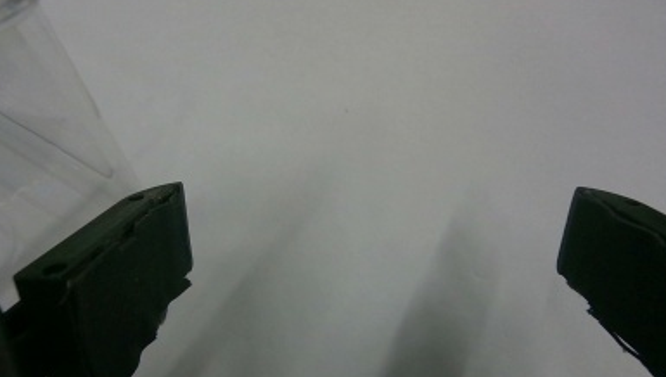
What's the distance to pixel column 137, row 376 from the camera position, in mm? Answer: ~101 mm.
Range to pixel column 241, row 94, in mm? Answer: ~157 mm.
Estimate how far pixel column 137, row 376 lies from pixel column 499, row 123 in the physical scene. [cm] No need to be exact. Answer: ~17 cm.
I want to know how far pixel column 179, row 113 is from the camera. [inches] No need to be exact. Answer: ~6 in.
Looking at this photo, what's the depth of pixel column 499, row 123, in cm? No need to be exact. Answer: ~17 cm.
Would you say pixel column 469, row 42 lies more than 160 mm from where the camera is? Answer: Yes.
